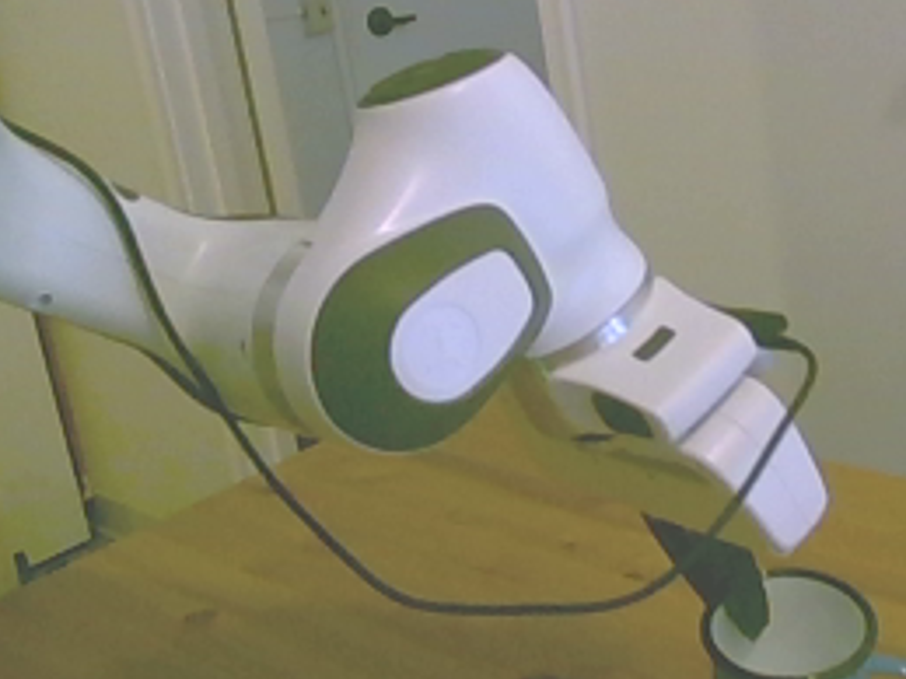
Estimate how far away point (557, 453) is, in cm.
73.4
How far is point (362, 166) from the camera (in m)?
0.578
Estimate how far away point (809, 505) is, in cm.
62.4
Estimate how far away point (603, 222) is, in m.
0.621
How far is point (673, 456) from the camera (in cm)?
64.7
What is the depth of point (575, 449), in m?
0.715
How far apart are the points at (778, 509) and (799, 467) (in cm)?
2.1
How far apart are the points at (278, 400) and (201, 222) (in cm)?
10.3
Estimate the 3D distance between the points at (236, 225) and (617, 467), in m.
0.218
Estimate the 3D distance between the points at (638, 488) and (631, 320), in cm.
10.7
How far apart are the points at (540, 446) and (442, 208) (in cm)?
21.6
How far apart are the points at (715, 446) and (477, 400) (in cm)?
10.8
